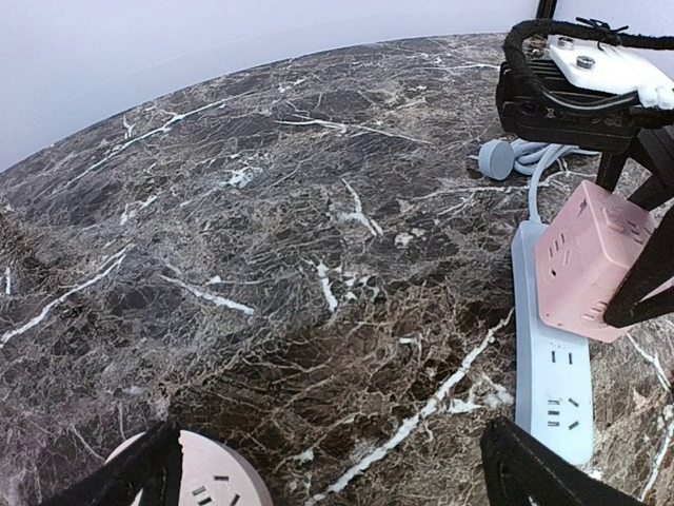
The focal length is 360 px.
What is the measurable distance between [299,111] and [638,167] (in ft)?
1.419

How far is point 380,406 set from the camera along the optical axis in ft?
0.654

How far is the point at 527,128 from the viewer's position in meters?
0.109

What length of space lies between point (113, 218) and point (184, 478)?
250 millimetres

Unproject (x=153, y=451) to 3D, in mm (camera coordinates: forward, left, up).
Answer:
(75, 45, -50)

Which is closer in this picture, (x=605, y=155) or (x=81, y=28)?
(x=605, y=155)

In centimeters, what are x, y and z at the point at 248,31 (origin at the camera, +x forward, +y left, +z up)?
(45.6, 11.8, 32.9)

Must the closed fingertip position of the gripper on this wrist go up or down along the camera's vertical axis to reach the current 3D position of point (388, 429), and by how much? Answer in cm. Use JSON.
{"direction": "down", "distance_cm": 4.7}

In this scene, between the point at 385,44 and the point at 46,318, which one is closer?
the point at 46,318

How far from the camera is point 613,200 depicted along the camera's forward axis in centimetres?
15.2

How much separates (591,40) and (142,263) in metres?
0.321

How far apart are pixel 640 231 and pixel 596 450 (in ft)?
0.463

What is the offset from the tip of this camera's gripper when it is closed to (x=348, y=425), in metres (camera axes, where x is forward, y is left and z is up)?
(0.101, -0.009, -0.045)

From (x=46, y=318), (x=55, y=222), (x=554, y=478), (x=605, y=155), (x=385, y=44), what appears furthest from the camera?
(x=385, y=44)

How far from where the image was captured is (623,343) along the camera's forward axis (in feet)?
0.674

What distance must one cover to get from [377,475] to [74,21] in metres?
0.585

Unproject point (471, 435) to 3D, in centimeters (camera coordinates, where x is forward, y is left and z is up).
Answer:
(18.4, -8.4, -10.7)

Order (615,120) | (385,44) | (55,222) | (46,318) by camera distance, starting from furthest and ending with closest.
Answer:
(385,44), (55,222), (46,318), (615,120)

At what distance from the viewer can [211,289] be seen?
253 millimetres

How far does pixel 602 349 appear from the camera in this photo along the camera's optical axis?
205 millimetres

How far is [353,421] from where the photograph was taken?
19.5 cm

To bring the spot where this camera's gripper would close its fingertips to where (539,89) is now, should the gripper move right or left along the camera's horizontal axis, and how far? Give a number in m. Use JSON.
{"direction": "right", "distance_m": 0.065}

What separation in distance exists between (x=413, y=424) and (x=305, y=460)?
6.5 centimetres

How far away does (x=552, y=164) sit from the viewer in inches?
12.85

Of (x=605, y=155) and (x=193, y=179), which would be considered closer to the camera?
(x=605, y=155)

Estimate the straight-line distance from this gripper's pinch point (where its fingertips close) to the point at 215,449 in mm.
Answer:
101

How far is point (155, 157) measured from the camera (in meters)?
0.355
